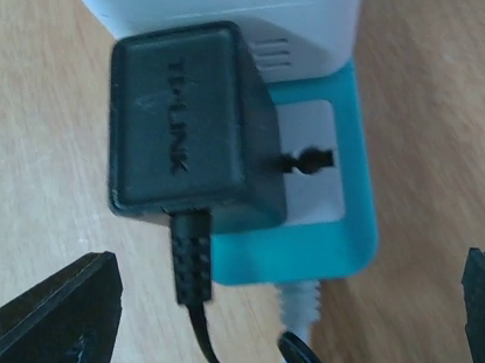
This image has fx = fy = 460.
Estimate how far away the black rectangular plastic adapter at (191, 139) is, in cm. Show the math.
True size ≈ 3.4 cm
Edges: (181, 28), (198, 208)
Apparent size = sqrt((198 - 181)^2 + (208 - 28)^2) = 181 px
Distance from the camera = focal length * true size / apparent size = 460 * 3.4 / 181 = 8.6 cm
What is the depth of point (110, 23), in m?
0.09
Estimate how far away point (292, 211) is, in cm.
12.3
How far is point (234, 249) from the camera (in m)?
0.12
